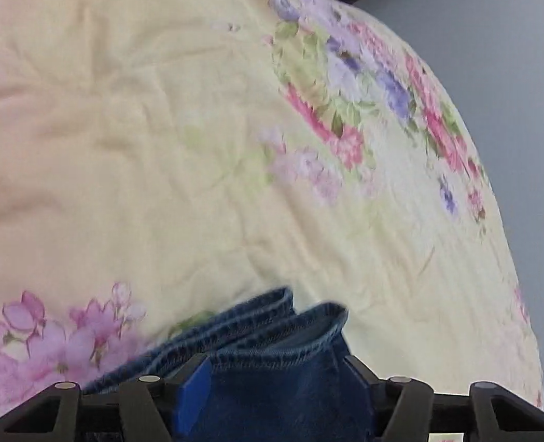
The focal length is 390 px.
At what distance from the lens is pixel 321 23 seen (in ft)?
1.430

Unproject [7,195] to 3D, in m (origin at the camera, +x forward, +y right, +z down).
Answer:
(0.167, -0.137, -0.017)

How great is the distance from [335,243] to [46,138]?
0.243 meters

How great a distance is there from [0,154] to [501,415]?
238 mm

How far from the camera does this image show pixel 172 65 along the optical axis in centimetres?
26.8

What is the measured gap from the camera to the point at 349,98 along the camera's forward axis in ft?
1.420

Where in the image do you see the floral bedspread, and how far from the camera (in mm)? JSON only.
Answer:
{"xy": [110, 142], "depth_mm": 221}

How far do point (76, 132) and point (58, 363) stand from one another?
0.131 meters

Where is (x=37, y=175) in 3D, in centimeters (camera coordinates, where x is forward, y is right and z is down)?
(18.2, -12.7, -2.8)

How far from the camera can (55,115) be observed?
0.644 feet

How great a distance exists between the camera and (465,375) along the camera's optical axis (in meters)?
0.446

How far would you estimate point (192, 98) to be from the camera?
0.275 meters

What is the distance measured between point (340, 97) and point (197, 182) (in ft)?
0.760

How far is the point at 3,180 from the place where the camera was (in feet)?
0.548

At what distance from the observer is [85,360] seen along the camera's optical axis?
176 mm

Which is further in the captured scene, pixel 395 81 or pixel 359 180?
pixel 395 81

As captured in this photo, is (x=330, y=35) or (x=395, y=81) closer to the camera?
(x=330, y=35)

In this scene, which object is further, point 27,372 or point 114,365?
point 114,365
